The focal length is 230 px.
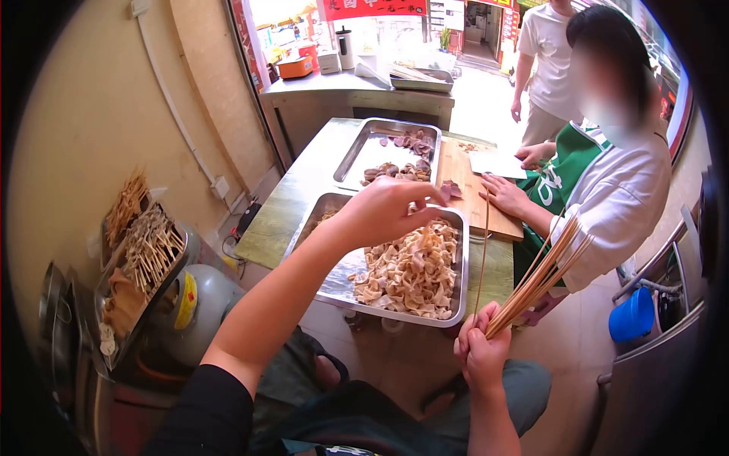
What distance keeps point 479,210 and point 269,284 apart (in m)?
0.485

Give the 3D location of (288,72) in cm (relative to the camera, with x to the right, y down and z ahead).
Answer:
(-37.2, -77.4, 97.1)

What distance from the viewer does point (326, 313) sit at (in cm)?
91.4

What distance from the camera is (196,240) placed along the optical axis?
0.696 meters

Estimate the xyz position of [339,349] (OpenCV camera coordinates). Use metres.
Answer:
(-0.088, 0.507, 0.846)

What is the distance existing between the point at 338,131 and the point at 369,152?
0.540 ft

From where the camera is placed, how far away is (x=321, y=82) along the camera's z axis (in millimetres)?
925

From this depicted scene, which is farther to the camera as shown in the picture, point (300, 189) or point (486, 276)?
point (300, 189)

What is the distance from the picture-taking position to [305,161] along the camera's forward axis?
0.682m

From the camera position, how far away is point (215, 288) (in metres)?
0.489

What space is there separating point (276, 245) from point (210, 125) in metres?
0.779

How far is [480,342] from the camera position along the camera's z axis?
0.817 ft

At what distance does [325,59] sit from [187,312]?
1195 millimetres

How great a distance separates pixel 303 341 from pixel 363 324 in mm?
438

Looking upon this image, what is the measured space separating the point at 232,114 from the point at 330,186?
782 millimetres

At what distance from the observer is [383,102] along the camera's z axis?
866mm

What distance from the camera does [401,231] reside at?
11.06 inches

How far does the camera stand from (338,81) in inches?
36.02

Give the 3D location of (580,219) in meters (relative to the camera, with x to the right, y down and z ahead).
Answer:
(0.441, -0.010, 0.313)
